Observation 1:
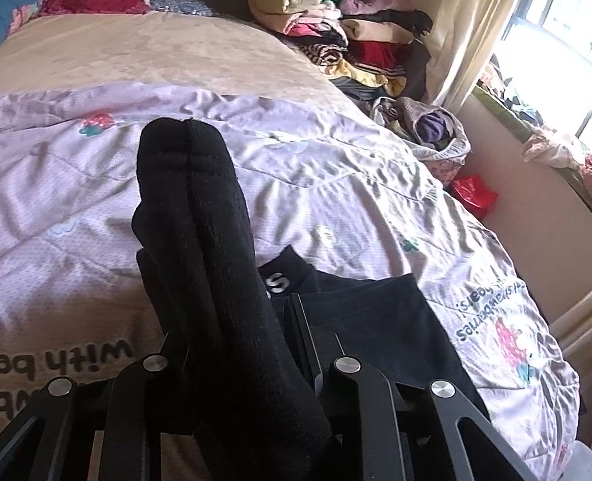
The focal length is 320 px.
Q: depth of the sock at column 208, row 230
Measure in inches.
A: 3.6 inches from the camera.
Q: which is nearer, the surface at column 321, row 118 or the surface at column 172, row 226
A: Closer: the surface at column 172, row 226
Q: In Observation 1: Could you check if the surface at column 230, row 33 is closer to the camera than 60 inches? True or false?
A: true
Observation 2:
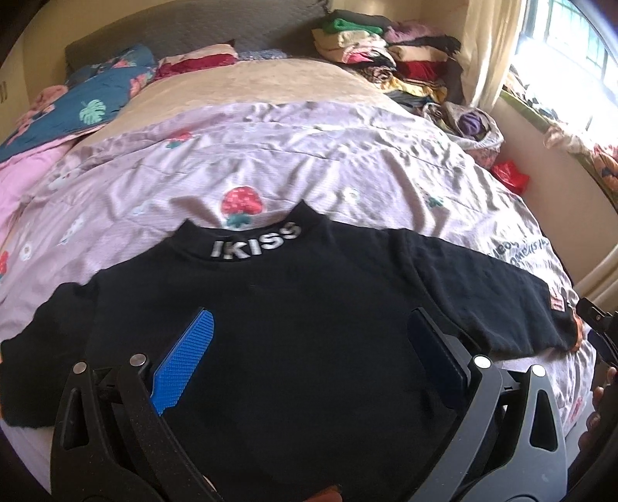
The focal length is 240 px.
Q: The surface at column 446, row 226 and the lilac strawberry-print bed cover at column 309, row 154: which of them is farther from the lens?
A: The more distant is the lilac strawberry-print bed cover at column 309, row 154.
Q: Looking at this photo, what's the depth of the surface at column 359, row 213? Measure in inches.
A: Its depth is about 11.8 inches.
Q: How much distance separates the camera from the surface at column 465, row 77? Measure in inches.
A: Somewhere near 41.3 inches.
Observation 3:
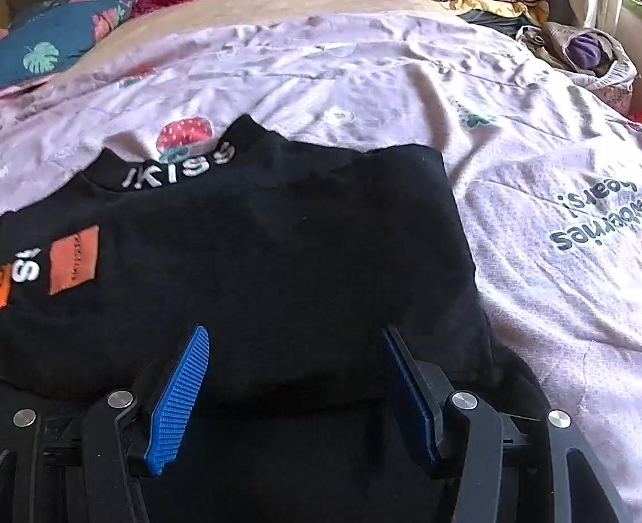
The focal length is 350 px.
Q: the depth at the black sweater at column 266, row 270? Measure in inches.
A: It's 7.3 inches away.
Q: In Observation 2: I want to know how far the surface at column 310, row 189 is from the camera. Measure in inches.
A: The depth is 12.5 inches.
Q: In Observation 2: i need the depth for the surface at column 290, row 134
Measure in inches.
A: It's 16.7 inches away.
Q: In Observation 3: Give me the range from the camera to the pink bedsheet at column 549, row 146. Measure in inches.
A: Around 10.2 inches.
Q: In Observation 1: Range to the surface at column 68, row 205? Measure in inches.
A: 10.2 inches, roughly.
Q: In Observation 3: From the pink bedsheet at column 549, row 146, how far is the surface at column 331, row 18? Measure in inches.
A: About 15.9 inches, straight-line.
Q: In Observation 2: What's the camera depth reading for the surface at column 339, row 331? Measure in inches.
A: 7.6 inches.
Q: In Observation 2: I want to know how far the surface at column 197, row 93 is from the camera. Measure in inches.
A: 26.1 inches or so.
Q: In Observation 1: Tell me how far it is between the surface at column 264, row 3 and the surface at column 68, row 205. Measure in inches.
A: It's about 62.4 inches.
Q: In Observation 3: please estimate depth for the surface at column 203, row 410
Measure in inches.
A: Around 5.5 inches.
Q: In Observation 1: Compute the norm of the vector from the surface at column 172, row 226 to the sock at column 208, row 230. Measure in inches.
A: Just about 0.4 inches.
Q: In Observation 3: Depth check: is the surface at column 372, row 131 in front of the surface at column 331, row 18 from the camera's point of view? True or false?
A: true
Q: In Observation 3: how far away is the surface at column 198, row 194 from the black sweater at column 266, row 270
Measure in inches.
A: It's about 3.2 inches.
